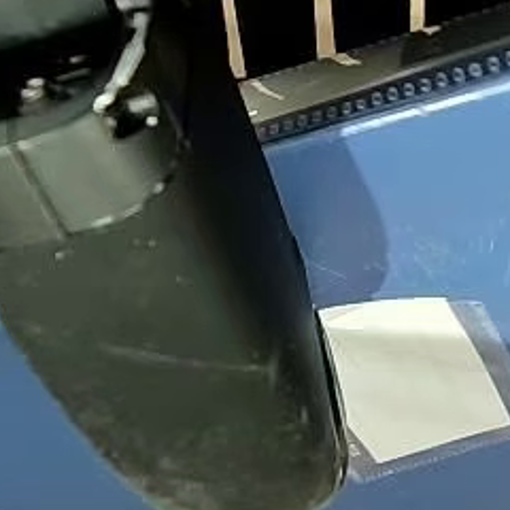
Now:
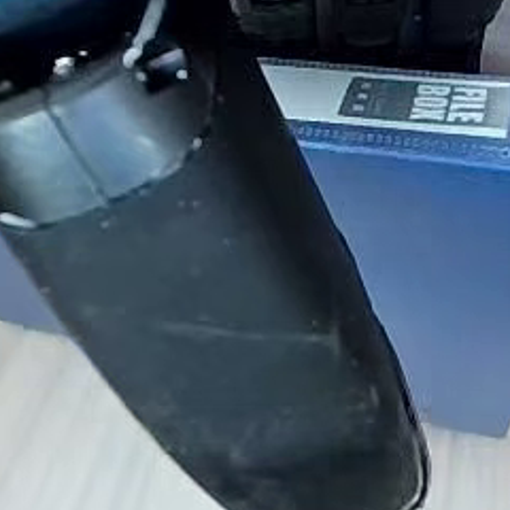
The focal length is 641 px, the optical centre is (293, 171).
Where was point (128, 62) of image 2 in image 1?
moved
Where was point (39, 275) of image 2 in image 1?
on the gripper
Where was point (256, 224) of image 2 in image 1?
on the gripper
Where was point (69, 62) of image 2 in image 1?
on the gripper
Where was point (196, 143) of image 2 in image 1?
moved
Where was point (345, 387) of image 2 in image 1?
on the gripper
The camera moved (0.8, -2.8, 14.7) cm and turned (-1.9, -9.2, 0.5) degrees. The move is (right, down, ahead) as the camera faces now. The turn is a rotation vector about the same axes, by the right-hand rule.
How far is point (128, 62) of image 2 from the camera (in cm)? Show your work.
Match in image 1: it moved, so can't triangulate
Depth ≈ 5.5 cm
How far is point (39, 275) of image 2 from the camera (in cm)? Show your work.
Match in image 1: it moves with the camera, so can't triangulate
Depth ≈ 6.2 cm
